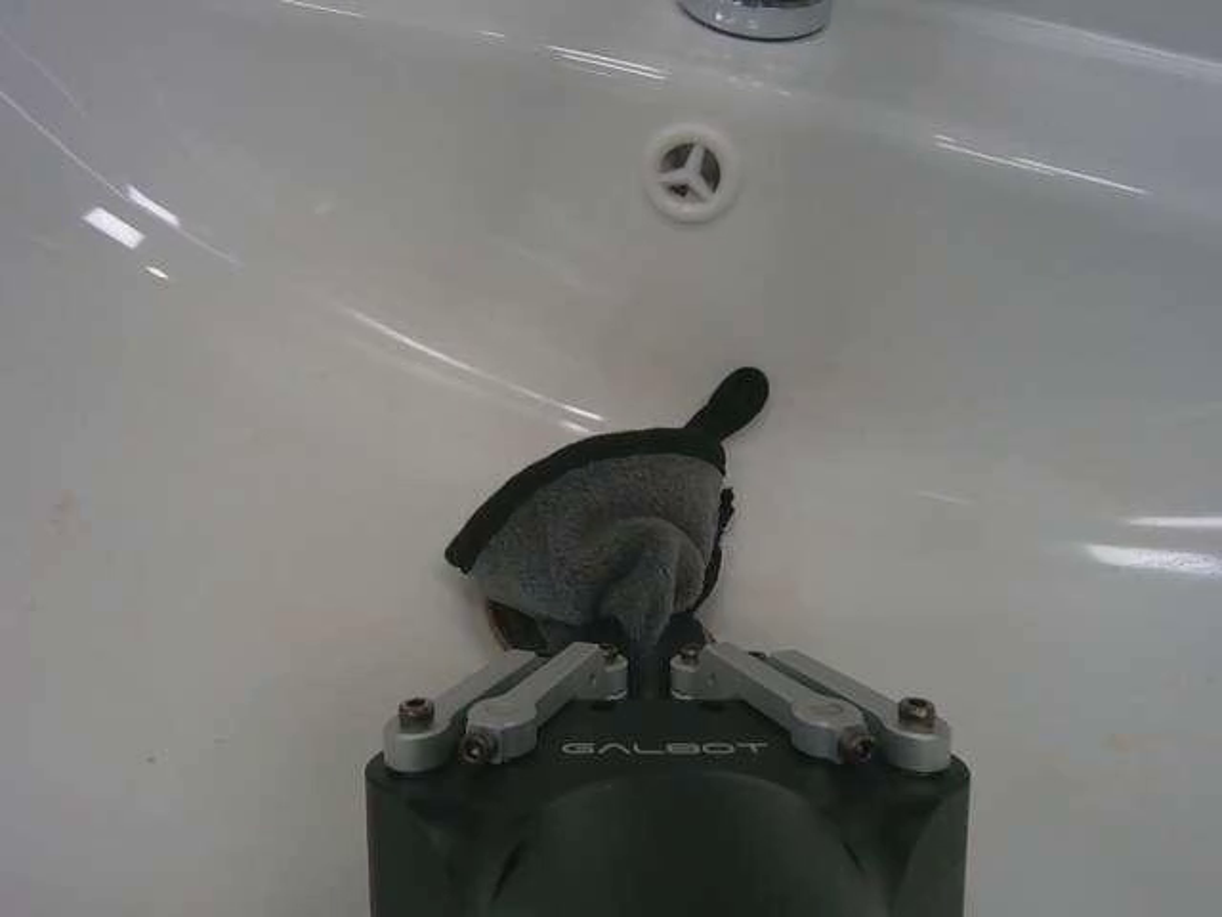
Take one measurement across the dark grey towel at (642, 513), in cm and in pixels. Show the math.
Real size ≈ 5.3 cm
Edge pixels: (584, 440), (706, 594)
Apparent size = sqrt((706 - 584)^2 + (594 - 440)^2) = 196 px
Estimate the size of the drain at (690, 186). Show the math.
Real size ≈ 2.8 cm
Edge pixels: (690, 125), (690, 222)
Apparent size = 222 - 125 = 97 px
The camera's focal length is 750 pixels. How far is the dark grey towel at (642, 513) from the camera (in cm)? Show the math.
Depth = focal length * real size / apparent size = 750 * 5.3 / 196 = 20.3 cm
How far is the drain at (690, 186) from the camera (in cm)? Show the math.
Depth = focal length * real size / apparent size = 750 * 2.8 / 97 = 21.6 cm
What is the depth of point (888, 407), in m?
0.24
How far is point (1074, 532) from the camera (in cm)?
22.9
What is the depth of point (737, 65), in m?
0.21
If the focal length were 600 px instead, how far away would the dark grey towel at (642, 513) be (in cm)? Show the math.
Depth = focal length * real size / apparent size = 600 * 5.3 / 196 = 16.2 cm
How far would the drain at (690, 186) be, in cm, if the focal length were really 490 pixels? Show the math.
Depth = focal length * real size / apparent size = 490 * 2.8 / 97 = 14.1 cm
